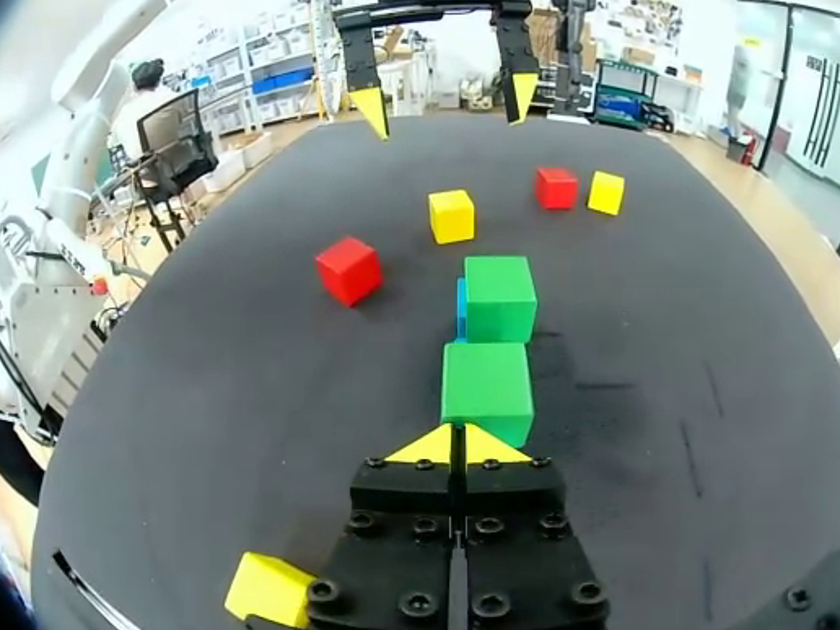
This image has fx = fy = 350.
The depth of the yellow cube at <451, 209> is 0.255 meters.
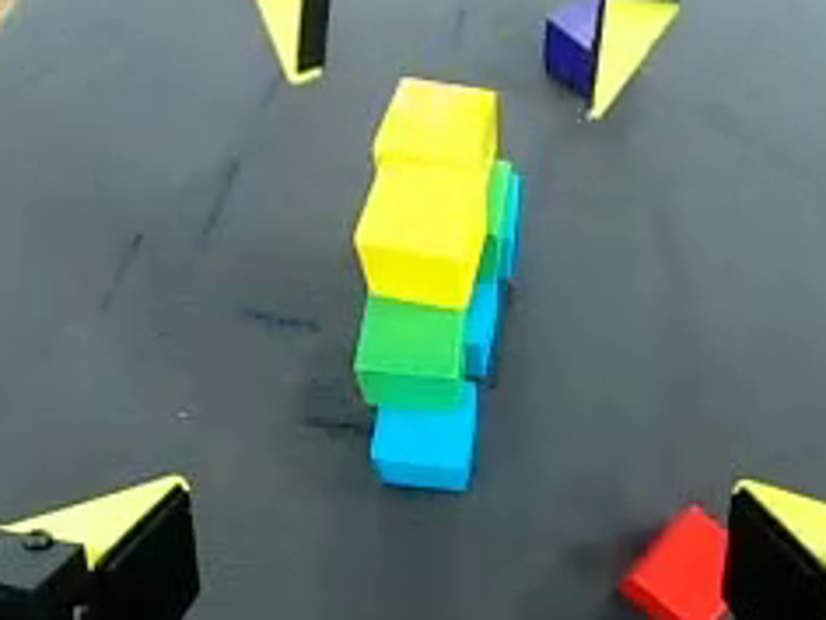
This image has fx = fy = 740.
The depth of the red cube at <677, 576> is 0.196 meters.
